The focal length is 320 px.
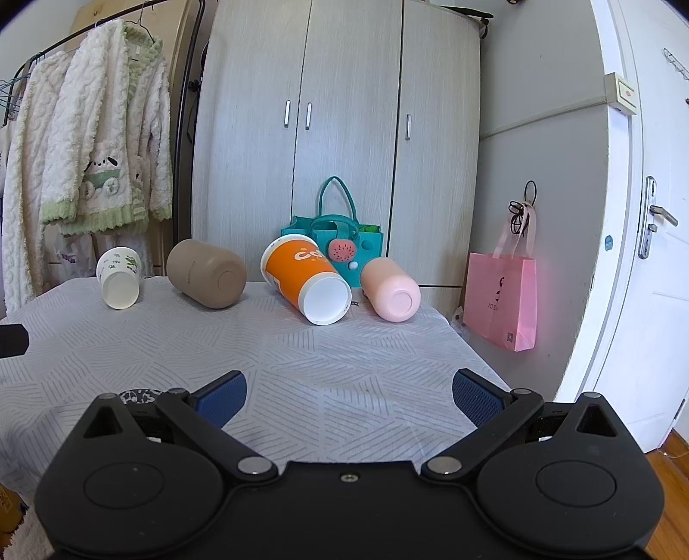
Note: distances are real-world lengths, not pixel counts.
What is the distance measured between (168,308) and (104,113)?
67.3cm

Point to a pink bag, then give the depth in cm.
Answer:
[501,297], 88.9 cm

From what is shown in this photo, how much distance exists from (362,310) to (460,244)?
0.947 metres

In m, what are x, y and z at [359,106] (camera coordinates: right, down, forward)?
(0.043, -0.677, 0.970)

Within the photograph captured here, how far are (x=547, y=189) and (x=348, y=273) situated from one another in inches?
25.79

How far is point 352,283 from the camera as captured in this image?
96.1 cm

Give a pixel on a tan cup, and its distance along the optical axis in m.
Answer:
(205, 272), 0.338 m

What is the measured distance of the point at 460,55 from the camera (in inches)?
37.48

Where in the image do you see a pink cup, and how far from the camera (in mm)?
(390, 290), 364 mm

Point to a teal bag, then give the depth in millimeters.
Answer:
(340, 241), 885 millimeters

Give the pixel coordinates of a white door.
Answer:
[640,263]

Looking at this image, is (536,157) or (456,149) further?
(456,149)

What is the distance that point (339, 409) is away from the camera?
216 mm

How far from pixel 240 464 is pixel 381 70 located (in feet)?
4.070

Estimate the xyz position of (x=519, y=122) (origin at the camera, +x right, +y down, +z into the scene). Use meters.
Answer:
(0.589, -0.605, 0.848)

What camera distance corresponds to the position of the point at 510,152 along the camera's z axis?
3.058ft

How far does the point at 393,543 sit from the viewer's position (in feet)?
0.121

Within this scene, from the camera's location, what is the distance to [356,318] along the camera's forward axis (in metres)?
0.381

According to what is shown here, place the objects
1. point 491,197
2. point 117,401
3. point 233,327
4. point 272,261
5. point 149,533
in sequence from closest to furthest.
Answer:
point 149,533 → point 117,401 → point 233,327 → point 272,261 → point 491,197

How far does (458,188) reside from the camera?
1.137m

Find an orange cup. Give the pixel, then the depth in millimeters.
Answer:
(303, 278), 345 millimeters

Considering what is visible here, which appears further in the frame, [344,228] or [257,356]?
[344,228]

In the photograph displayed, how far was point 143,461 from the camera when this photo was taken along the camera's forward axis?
0.165 feet
